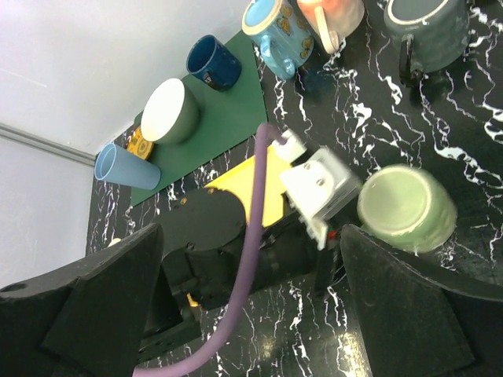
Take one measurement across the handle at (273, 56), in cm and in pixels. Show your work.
Physical span ~ 7.9 cm
Edge pixels: (261, 43), (292, 76)
Apparent span = sqrt((292 - 261)**2 + (76 - 43)**2) = 45 px
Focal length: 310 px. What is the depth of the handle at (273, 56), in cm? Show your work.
Depth = focal length * physical span / apparent span = 310 * 7.9 / 45 = 54.4 cm
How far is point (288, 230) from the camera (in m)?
0.28
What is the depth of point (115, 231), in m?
0.82
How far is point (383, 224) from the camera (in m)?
0.32
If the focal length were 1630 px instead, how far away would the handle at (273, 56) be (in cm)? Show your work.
Depth = focal length * physical span / apparent span = 1630 * 7.9 / 45 = 286.2 cm
